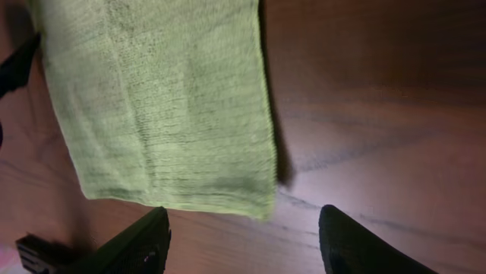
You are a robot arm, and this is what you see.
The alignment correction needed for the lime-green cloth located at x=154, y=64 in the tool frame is 80mm left and 37mm up.
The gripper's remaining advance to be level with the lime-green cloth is 160mm.
